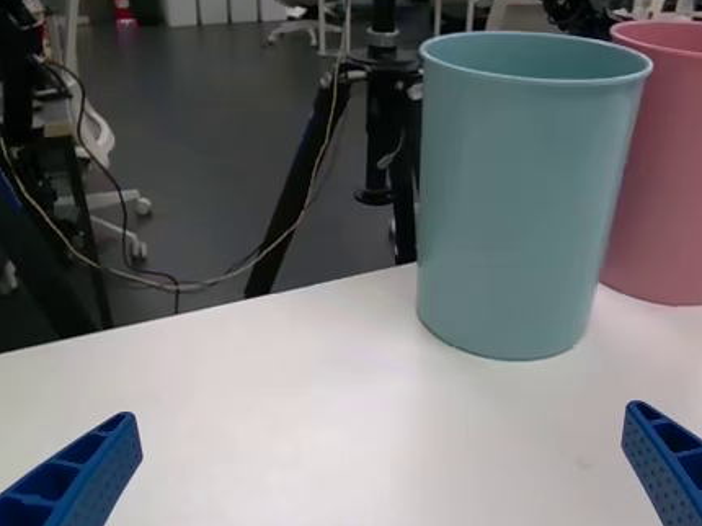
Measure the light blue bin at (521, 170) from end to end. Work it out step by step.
True span ≈ 26.3 cm
Opposite edges: (530, 359), (536, 35)
Apparent span = √((536 - 530)² + (359 - 35)²) = 324 px
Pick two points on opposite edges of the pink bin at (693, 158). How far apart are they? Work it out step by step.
True span ≈ 26.5 cm
Opposite edges: (687, 305), (700, 24)
Apparent span = √((700 - 687)² + (305 - 24)²) = 281 px
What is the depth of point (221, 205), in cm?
273.6
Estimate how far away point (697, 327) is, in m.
0.545
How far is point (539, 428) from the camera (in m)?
0.435
